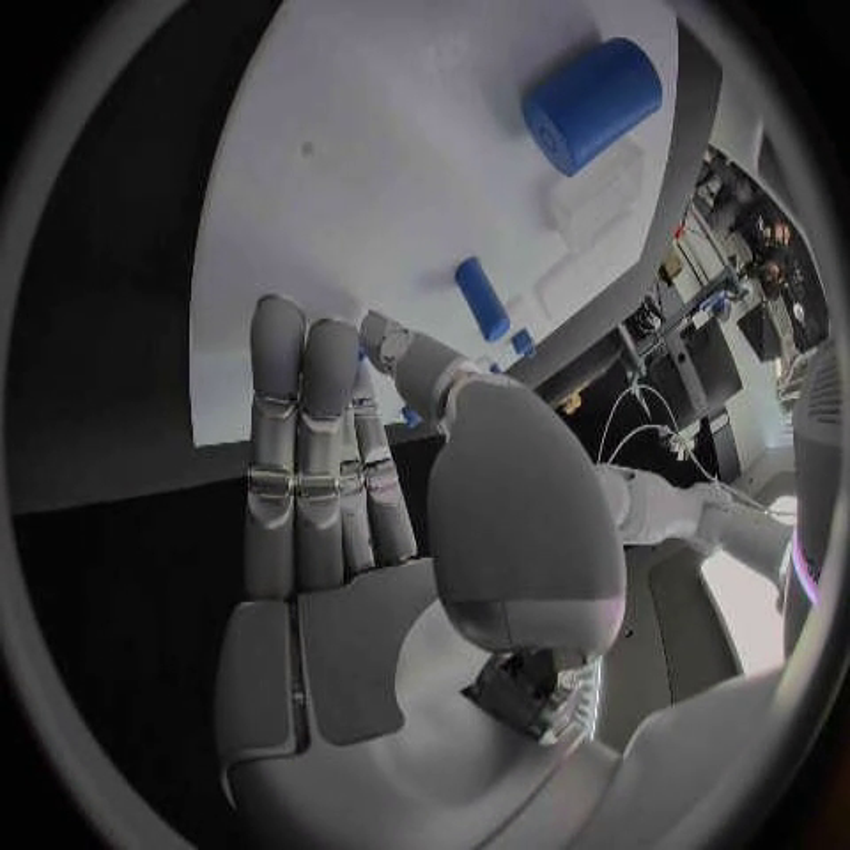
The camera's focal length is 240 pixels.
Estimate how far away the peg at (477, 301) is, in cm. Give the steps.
Physical size ≈ 1.7 cm
Opposite edges: (467, 307), (496, 292)
Size in pixels = √((496 − 467)² + (307 − 292)²) = 33 px
Depth = focal length × physical size ÷ size in pixels = 240 × 1.7 ÷ 33 = 12.4 cm
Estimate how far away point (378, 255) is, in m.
0.105
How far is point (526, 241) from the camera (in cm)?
13.8
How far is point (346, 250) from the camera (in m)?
0.094
